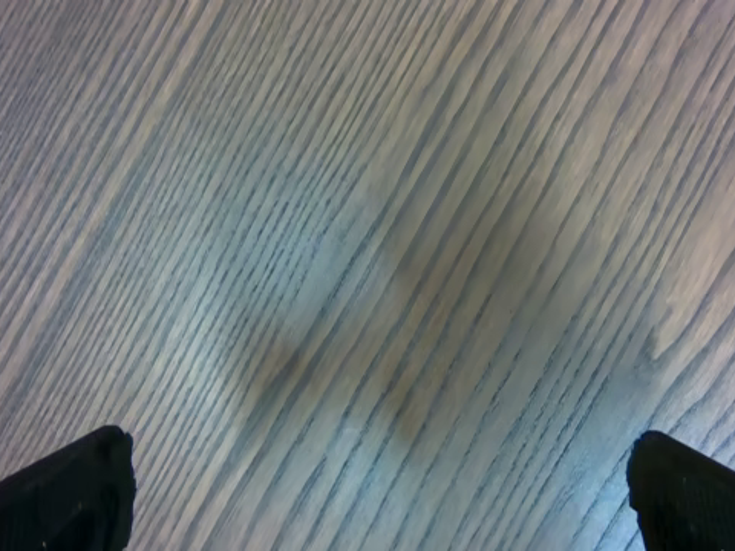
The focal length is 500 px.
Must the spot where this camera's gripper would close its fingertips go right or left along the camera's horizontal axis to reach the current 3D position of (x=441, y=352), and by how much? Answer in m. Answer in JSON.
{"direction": "right", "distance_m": 0.024}

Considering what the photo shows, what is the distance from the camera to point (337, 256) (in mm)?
189

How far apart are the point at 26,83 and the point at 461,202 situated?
170mm

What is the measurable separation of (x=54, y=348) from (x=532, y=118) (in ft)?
0.660

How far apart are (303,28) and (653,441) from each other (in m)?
0.176

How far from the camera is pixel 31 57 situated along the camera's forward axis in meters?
0.192

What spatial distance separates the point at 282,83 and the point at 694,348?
0.187 meters

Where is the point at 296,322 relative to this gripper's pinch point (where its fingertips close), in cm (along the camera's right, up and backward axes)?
(-3.1, 1.7, -9.5)

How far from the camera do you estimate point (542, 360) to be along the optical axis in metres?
0.186

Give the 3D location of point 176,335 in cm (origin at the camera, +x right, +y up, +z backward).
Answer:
(-7.2, -2.3, -19.2)

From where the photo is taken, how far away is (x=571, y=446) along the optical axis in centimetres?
18.7

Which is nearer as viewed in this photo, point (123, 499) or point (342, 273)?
point (123, 499)

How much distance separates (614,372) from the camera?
0.608 ft

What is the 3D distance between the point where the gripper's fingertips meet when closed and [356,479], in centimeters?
10.5

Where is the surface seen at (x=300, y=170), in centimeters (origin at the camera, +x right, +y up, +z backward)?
(-2.5, 4.0, -18.9)

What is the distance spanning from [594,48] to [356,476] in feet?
0.614

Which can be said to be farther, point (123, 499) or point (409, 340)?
point (409, 340)

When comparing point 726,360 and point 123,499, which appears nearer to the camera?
point 123,499

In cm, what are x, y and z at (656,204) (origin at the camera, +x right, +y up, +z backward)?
(11.0, 2.7, -18.3)

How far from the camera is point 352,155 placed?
188mm

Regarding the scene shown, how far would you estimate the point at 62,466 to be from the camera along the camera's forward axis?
0.253 feet

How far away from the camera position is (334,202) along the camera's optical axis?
0.618 feet

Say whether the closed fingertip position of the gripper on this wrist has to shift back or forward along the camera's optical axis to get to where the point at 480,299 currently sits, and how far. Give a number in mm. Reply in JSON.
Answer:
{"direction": "forward", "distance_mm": 92}

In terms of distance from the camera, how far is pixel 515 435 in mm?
187

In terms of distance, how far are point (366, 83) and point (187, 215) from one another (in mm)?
84
